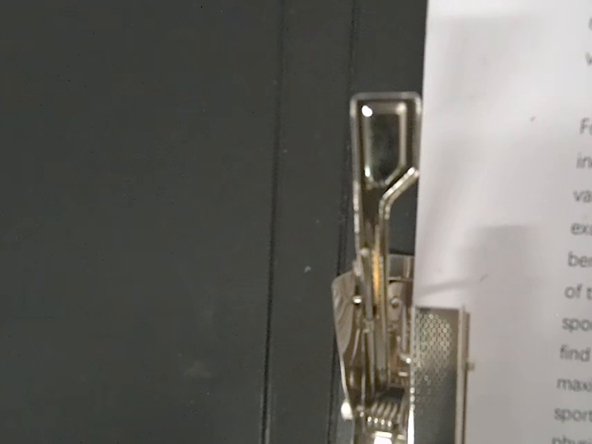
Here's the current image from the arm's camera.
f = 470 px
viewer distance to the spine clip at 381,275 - 4.0 inches
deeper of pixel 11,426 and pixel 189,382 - pixel 11,426
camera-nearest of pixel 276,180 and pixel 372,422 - pixel 372,422
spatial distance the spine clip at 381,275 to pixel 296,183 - 1.5 inches
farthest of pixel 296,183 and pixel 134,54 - pixel 134,54
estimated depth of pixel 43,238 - 6.5 inches
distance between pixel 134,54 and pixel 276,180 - 2.1 inches
